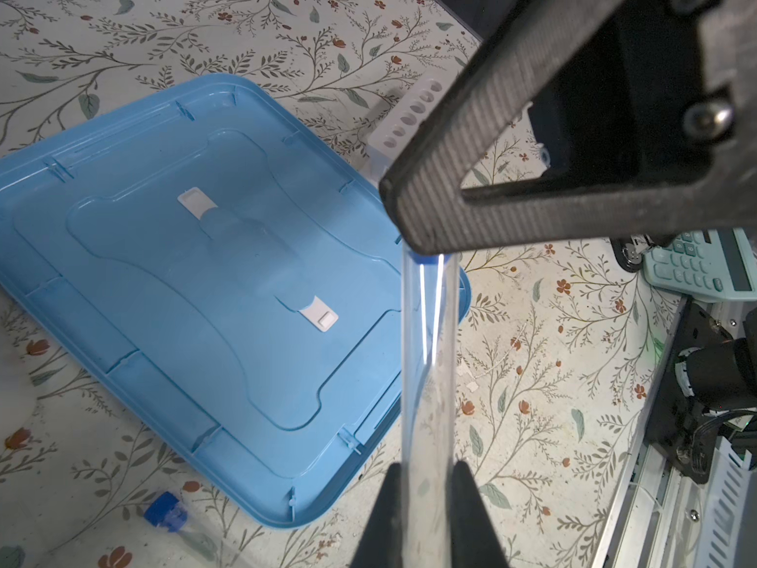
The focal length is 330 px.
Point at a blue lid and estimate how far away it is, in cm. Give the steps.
Location: (172, 228)
Edges: (68, 130), (390, 424)
Apparent size = √((390 − 68)² + (424 − 130)²) = 436 px
Real size ≈ 33.8 cm
Distance from the camera = focal length × real size / apparent size = 330 × 33.8 / 436 = 25.6 cm
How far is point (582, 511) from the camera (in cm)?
28.7
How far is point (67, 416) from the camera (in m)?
0.21
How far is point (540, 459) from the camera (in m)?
0.29
